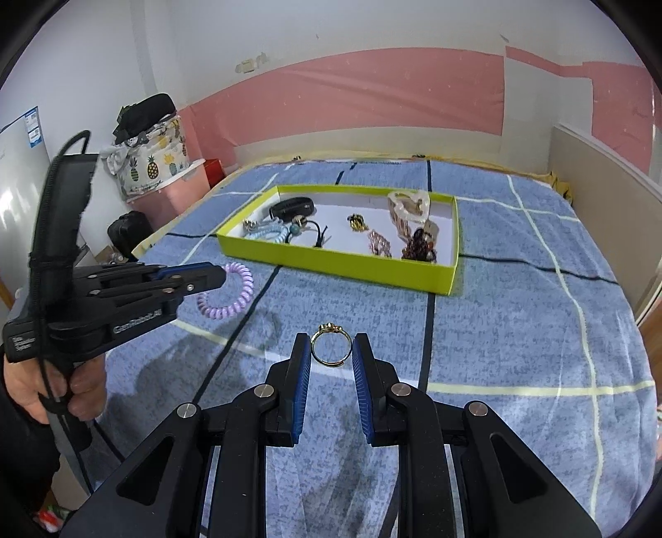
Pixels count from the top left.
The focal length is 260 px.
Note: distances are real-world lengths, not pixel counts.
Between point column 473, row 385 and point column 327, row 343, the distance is 12 cm.
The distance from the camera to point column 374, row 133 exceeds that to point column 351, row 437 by 110 cm.
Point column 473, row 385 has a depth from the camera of 15 cm.
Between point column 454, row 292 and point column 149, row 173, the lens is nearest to point column 454, row 292.
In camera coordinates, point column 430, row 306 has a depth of 21 cm.
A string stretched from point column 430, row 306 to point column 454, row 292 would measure 3 cm.
